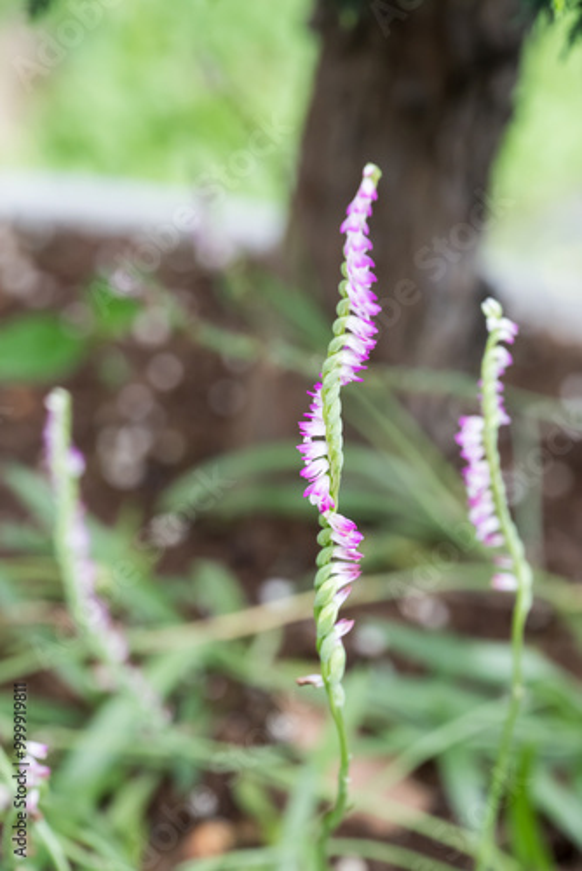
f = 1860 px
**Where along the depth axis is the spiral flower arrangement seen at (330, 462), counting from the camera? Use metres.**
0.381 meters.

